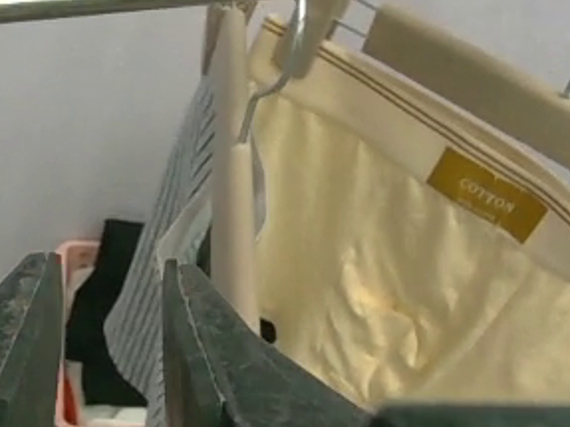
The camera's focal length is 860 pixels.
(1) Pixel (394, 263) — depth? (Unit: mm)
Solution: 499mm
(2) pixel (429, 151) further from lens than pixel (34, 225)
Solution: No
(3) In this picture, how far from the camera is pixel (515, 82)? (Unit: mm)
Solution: 408mm
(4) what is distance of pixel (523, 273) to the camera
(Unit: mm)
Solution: 460mm
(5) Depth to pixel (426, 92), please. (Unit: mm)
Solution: 433mm
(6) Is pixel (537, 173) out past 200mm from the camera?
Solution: Yes
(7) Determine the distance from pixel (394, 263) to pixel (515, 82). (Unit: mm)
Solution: 133mm
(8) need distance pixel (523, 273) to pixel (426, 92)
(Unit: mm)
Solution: 105mm
